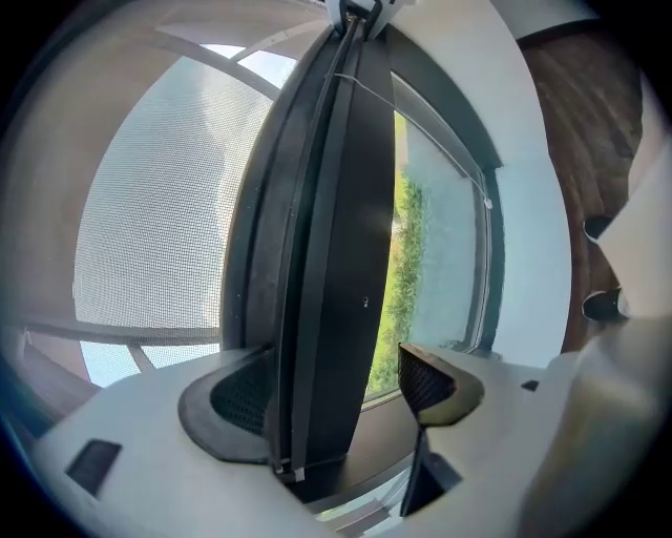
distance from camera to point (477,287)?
58.0cm

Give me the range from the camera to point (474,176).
60.0cm

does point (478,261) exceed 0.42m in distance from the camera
yes

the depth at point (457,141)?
45.5cm

